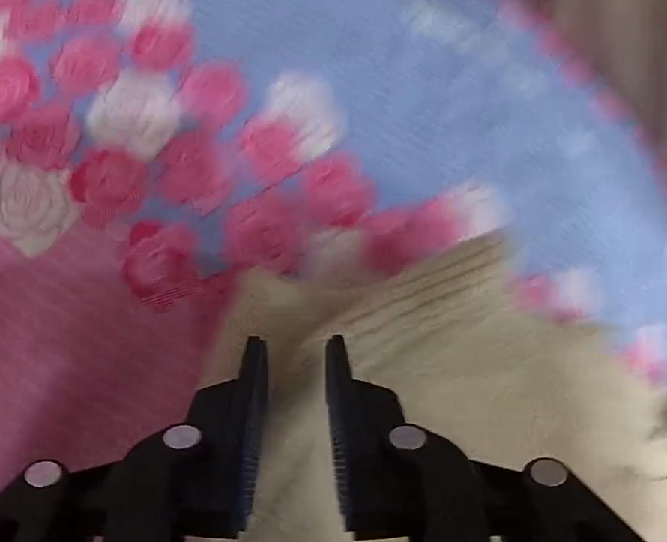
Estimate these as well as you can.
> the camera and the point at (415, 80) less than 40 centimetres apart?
yes
